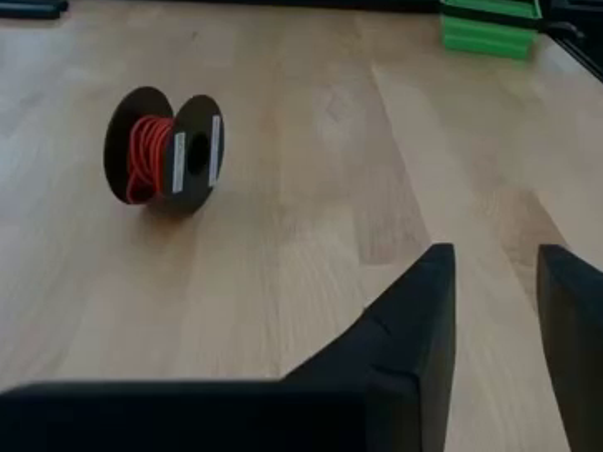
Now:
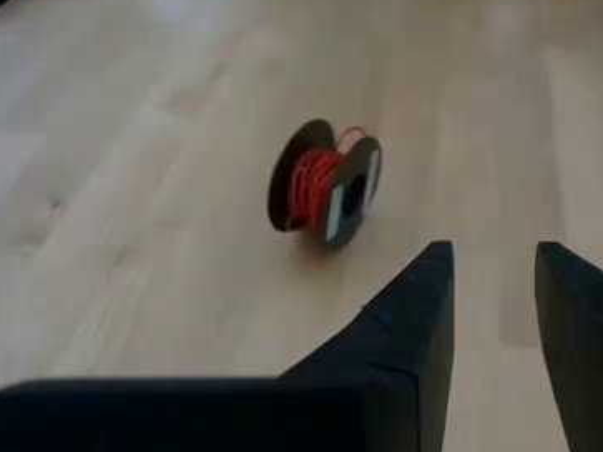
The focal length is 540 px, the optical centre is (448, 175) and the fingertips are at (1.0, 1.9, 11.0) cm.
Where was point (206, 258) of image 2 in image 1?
[30, 244]
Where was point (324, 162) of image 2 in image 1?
[162, 123]
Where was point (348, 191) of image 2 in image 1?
[191, 146]
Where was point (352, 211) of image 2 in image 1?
[199, 170]
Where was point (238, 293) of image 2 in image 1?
[73, 268]
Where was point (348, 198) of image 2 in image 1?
[192, 154]
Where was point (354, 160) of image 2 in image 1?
[194, 114]
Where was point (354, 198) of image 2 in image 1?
[200, 158]
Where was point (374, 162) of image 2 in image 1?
[216, 126]
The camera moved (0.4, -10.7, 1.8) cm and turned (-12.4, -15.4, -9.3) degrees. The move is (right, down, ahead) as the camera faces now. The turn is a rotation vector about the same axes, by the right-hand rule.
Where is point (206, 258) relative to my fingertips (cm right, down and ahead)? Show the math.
Match in image 1: (30, 244)
Lens distortion: small
With the camera's turn undone = (30, 244) rotated by (12.4, 15.4, 9.3) degrees = (228, 77)
Disparity in y = 77 - 258 = -181 px
Pixels from centre = 77 - 175 = -98 px
Depth = (focal length × move down - pixels from centre × move ahead) / disparity = (540 × (-10.7) - (-98) × 1.8) / (-181) = (-5778 - (-176.4)) / (-181) = -5601.6 / (-181) = 30.9 cm
Right of the camera ≈ -14.0 cm
Down from the camera ≈ 4.8 cm
From the fingertips = (right, down, depth) - fingertips = (-14.0, 4.8, 30.9) - (1.0, 1.9, 11.0) = (-15.0, 2.9, 19.9) cm
Between the fingers? no
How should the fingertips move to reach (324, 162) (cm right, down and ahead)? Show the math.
Match in image 1: (162, 123)
Lens distortion: small
With the camera's turn undone = (162, 123) rotated by (12.4, 15.4, 9.3) degrees = (339, -22)
Disparity in y = -22 - 162 = -184 px
Pixels from centre = -22 - 175 = -197 px
Depth = (focal length × move down - pixels from centre × move ahead) / disparity = (540 × (-10.7) - (-197) × 1.8) / (-184) = (-5778 - (-354.6)) / (-184) = -5423.4 / (-184) = 29.5 cm
Right of the camera = (x - centre x) × depth / focal length = (324 - 448) × 29.5 / 540 = -6.8 cm
Down from the camera = (y - centre y) × depth / focal length = (162 - 175) × 29.5 / 540 = -0.7 cm
From the fingertips = (right, down, depth) - fingertips = (-6.8, -0.7, 29.5) - (1.0, 1.9, 11.0) = (-7.8, -2.6, 18.5) cm
Between the fingers? no
